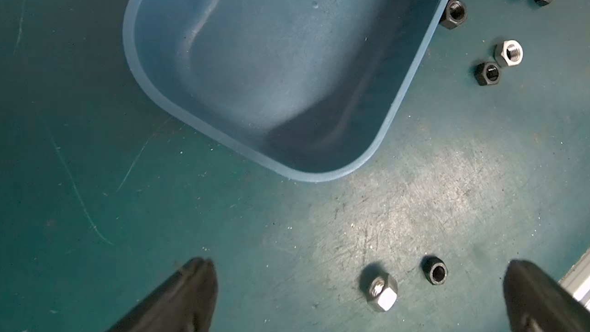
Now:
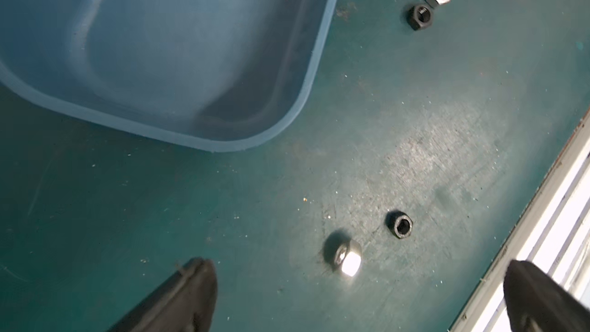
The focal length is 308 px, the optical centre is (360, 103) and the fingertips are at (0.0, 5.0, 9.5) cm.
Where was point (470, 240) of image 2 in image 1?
[498, 302]
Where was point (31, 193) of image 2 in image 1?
[127, 166]
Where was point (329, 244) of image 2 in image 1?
[366, 273]
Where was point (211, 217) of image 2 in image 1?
[268, 222]
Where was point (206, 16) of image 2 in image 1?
[294, 42]
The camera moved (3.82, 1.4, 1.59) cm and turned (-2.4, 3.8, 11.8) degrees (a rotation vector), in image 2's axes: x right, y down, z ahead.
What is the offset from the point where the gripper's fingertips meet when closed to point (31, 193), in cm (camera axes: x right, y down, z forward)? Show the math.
Match in image 1: (127, 166)
Lens distortion: small
With the camera's turn undone = (127, 166) rotated by (2.4, -3.8, -11.8) degrees = (114, 206)
Disparity in x = 114 - 31 = 83 px
Pixels from centre = 114 - 360 = -246 px
Depth = (focal length · move right - pixels from centre · move ahead) / disparity = (308 · 3.82 - (-246) · 1.59) / 83 = (1176.56 - (-391.14)) / 83 = 1567.7 / 83 = 18.9 cm
Right of the camera ≈ -20.2 cm
Down from the camera ≈ 5.2 cm
Offset = (right, down, depth) - fingertips = (-20.2, 5.2, 18.9) - (0.0, 5.0, 9.5) = (-20.2, 0.2, 9.4) cm
Would closing now pinch that exact spot? no
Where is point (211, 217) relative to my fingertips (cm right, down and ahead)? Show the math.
Match in image 1: (268, 222)
Lens distortion: small
With the camera's turn undone = (268, 222) rotated by (2.4, -3.8, -11.8) degrees = (272, 228)
Disparity in x = 272 - 211 = 61 px
Pixels from centre = 272 - 360 = -88 px
Depth = (focal length · move right - pixels from centre · move ahead) / disparity = (308 · 3.82 - (-88) · 1.59) / 61 = (1176.56 - (-139.92)) / 61 = 1316.48 / 61 = 21.6 cm
Right of the camera ≈ -10.4 cm
Down from the camera ≈ 7.5 cm
Offset = (right, down, depth) - fingertips = (-10.4, 7.5, 21.6) - (0.0, 5.0, 9.5) = (-10.4, 2.5, 12.1) cm
Would closing now pinch that exact spot? no
